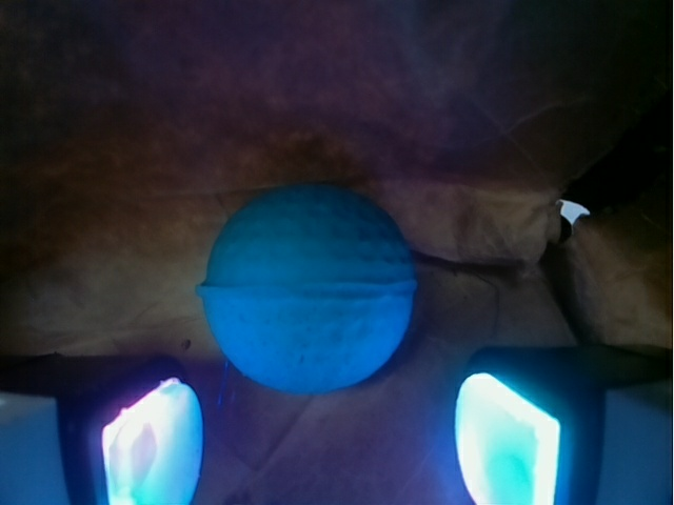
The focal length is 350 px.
From where the picture was taken, the spot at (86, 328) is about 8.5 cm away.
From the viewpoint of this photo, the spot at (113, 137) is 6.1 cm away.
Along the optical axis, the spot at (157, 304) is offset behind the spot at (585, 229) by 2.1 cm.
